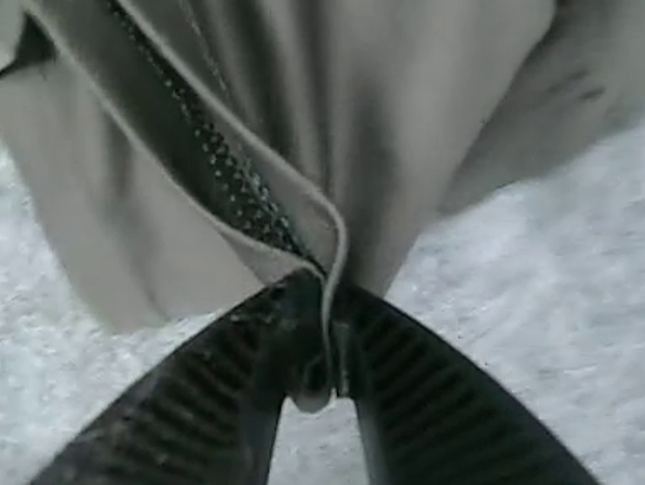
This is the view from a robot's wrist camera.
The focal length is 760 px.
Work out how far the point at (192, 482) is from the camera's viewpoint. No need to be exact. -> About 9 centimetres.
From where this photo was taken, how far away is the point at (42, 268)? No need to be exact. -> About 22 centimetres.
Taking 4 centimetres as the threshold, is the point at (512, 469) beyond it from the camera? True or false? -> True.
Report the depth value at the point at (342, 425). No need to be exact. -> About 24 centimetres.
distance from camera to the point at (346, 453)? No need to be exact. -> About 25 centimetres.
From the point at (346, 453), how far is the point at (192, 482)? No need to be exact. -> About 17 centimetres.
